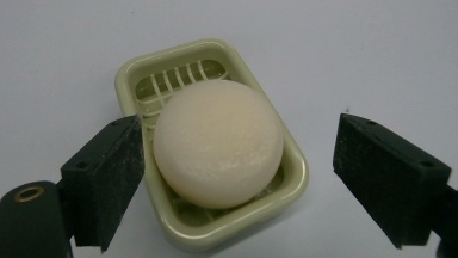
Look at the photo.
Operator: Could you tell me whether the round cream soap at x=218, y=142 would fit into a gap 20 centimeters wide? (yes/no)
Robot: yes
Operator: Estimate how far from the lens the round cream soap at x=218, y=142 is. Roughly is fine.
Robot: About 13 centimeters from the camera.
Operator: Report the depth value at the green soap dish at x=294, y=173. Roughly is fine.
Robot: That's 14 centimeters.
